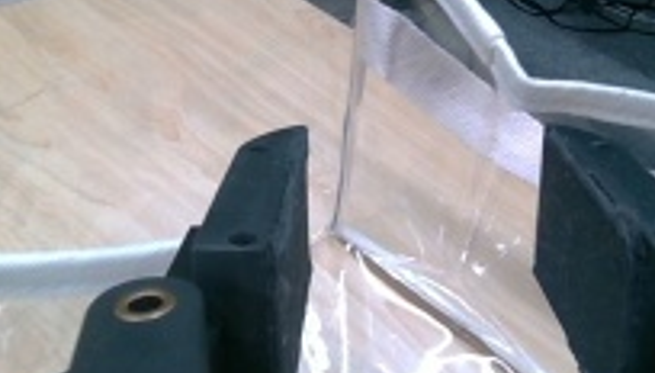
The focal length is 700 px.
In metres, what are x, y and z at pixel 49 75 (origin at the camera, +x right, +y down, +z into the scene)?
(-0.186, -0.075, 0.476)

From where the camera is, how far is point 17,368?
0.336 metres

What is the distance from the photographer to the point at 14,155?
42.4 centimetres

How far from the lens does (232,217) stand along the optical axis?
0.079 metres

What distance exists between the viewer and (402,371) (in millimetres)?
350

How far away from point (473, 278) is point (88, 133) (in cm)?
25.0

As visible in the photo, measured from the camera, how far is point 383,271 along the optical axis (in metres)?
0.388

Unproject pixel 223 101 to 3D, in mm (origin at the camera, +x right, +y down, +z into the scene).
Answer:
(-70, -58, 474)

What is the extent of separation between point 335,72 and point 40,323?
260 mm

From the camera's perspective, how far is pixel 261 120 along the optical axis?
465 millimetres

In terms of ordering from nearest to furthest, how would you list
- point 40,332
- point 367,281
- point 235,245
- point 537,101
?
point 235,245 < point 537,101 < point 40,332 < point 367,281

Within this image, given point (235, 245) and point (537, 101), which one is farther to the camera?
point (537, 101)

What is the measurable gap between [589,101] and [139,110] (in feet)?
1.101

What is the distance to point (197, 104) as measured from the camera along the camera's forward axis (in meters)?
0.470

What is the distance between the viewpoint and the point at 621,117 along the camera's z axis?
189 millimetres

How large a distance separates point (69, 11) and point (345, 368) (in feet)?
1.143

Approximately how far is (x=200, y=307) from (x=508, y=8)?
1870 millimetres

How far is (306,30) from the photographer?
540 millimetres

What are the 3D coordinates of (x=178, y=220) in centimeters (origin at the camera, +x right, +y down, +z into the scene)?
(-8.3, 1.8, 40.1)

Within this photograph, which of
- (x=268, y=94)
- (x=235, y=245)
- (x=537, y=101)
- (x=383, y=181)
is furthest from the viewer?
(x=268, y=94)

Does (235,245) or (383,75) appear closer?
(235,245)

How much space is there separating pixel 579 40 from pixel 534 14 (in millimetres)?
143

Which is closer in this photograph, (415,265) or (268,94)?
(415,265)
